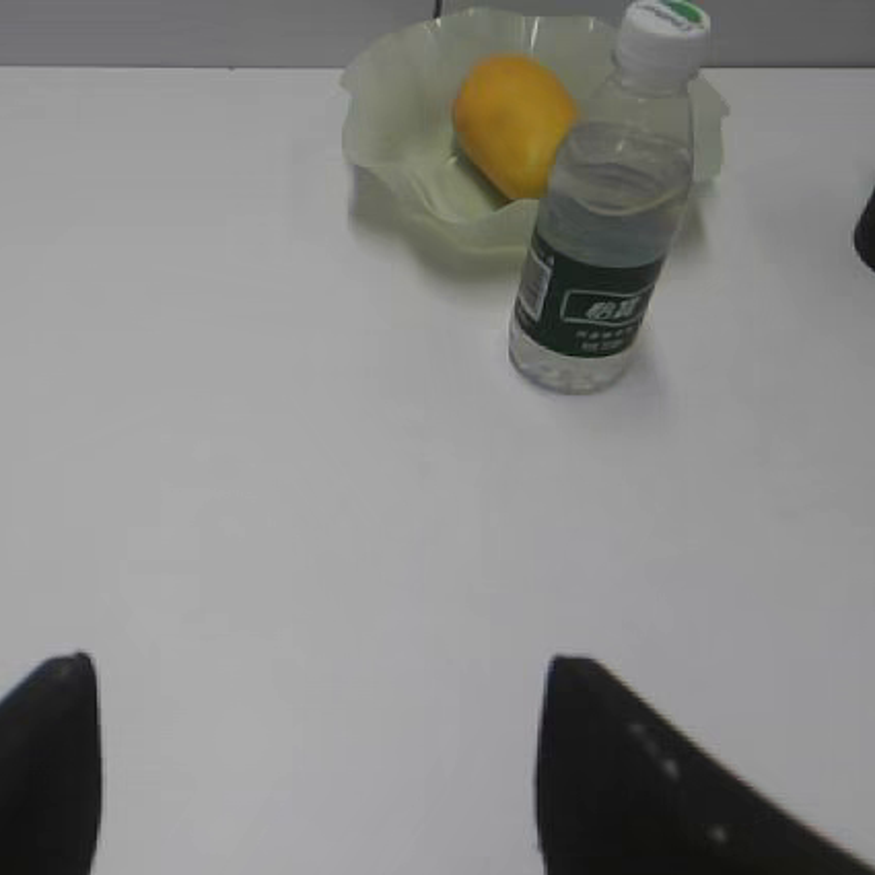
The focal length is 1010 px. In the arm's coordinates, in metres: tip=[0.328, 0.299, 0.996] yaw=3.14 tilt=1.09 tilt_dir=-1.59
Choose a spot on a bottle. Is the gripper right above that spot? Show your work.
Bottle: pixel (618, 184)
Where the gripper would land: below the image
Error right in the image ≈ 0.127 m
Error up in the image ≈ 0.293 m
Image right, in the arm's axes = (cos(yaw), sin(yaw)) = (cos(3.14), sin(3.14)) = (-1.000, 0.002)
Image up, in the arm's axes = (-sin(yaw), cos(yaw)) = (-0.002, -1.000)
Move = error right × image right + error up × image up = 0.127 × (-1.000, 0.002) + 0.293 × (-0.002, -1.000) = (-0.128, -0.293) m
New position = tip + move = (0.328, 0.299) + (-0.128, -0.293) = (0.200, 0.006) m
Length of the move = √((-0.128)² + (-0.293)²) = 0.320 m
Lined up (within 0.02 m)? 0.320 ≥ 0.02, so no
